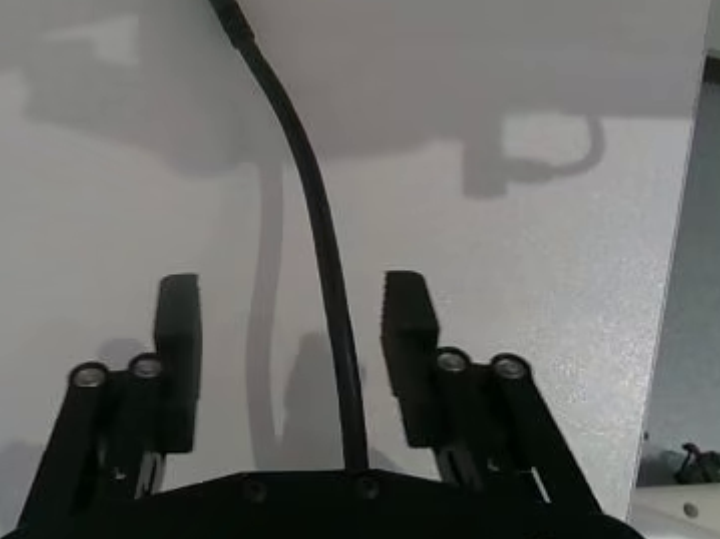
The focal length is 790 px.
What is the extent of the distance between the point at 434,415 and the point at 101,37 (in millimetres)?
140

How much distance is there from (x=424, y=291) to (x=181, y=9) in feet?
0.378

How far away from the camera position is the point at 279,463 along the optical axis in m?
0.178

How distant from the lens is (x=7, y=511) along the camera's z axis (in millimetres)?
161

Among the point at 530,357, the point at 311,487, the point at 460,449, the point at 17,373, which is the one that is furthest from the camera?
the point at 530,357

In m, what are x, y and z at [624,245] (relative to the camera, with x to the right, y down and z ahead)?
(0.070, -0.007, 0.220)

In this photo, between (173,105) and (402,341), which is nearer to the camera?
(402,341)

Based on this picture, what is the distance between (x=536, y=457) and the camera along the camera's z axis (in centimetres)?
13.9

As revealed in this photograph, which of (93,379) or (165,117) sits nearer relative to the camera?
(93,379)

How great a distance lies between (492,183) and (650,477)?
31.44 inches

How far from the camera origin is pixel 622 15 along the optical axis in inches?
9.85

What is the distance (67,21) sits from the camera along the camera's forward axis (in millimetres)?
211

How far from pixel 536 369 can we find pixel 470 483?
0.231 ft

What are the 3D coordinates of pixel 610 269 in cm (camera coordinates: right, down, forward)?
(6.5, 0.0, 21.7)

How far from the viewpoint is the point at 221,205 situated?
7.83 inches

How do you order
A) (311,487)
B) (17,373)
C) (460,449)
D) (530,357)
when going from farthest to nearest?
(530,357)
(17,373)
(460,449)
(311,487)

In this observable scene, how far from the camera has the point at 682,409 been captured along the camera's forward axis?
113.7cm

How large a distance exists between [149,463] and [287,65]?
126mm

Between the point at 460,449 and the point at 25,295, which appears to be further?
the point at 25,295

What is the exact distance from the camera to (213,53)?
216 mm

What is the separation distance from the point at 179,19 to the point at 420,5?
72 millimetres

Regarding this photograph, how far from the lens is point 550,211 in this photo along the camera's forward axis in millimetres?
219

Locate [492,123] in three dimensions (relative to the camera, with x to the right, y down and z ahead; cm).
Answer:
(3.7, -4.1, 22.5)
